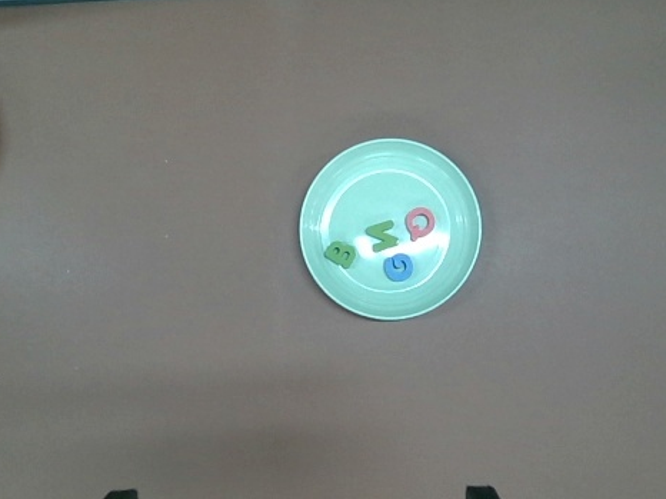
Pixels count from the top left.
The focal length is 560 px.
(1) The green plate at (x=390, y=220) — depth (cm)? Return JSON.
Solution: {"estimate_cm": 62.2}
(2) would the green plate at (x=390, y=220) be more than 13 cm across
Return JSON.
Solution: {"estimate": true}
